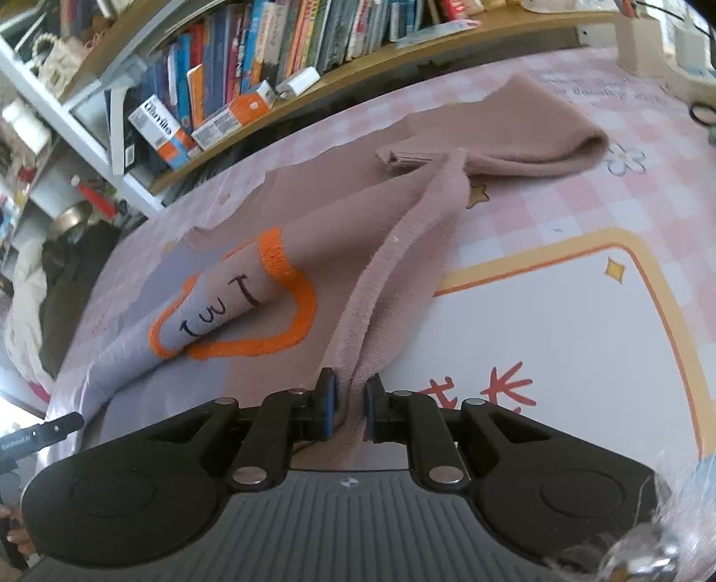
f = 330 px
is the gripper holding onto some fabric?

yes, a fold of the fabric is pinched between its fingers.

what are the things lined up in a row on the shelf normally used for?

they're books, so they're for reading.

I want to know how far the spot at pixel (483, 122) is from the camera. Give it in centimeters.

23.8

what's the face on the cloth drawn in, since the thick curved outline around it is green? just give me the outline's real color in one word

orange

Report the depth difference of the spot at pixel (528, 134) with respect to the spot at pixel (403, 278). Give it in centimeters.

5.3

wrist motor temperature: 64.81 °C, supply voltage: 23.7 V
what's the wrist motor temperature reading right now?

it's 64.81 °c

